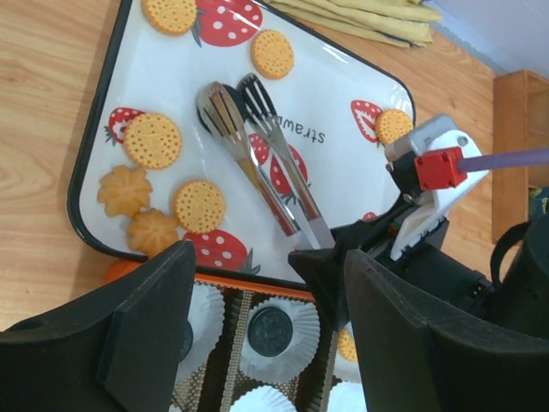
**Give the position of the golden cookie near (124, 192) in the camera frame (x right, y down, z forward), in meters.**
(-0.116, -0.008, 0.327)

